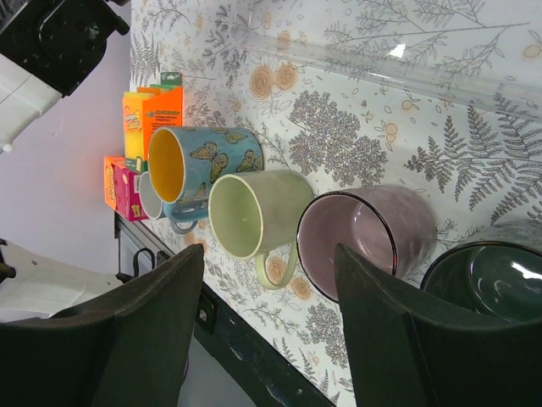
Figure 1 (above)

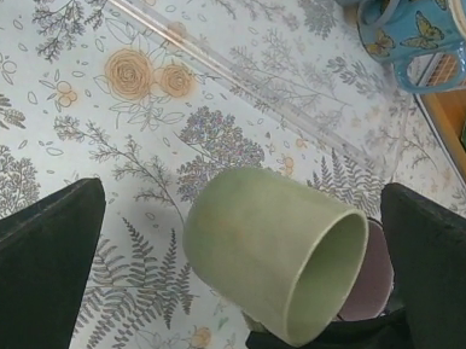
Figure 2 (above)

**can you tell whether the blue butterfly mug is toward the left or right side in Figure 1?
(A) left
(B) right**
A

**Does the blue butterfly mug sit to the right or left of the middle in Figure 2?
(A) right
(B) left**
A

